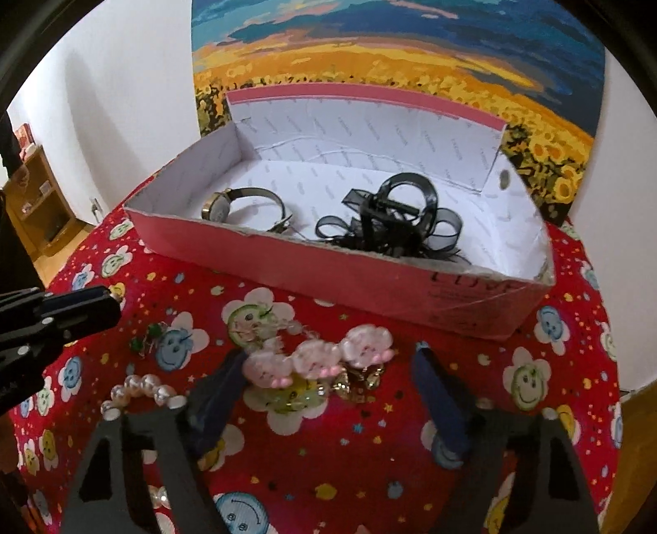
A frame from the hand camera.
Estimate depth: the pink flower hair clip at (316, 360).
Seen from the camera, the pink flower hair clip at (316, 360) lies at a depth of 10.3 centimetres.

How far do you reckon the pink cardboard box at (369, 282) is from the pink flower hair clip at (316, 360)?
Going straight from the pink cardboard box at (369, 282) to the pink flower hair clip at (316, 360) covers 4.1 centimetres.

How far are the point at (482, 363) and the point at (518, 126) from each other?
The distance separating the point at (482, 363) and the point at (518, 126) is roughly 22.1 centimetres.

How far into the scene is the point at (518, 126), counting from the camera?
The camera sees the point at (518, 126) at a depth of 16.5 centimetres.

farther from camera: the pink cardboard box at (369, 282) than the point at (145, 137)?
No.

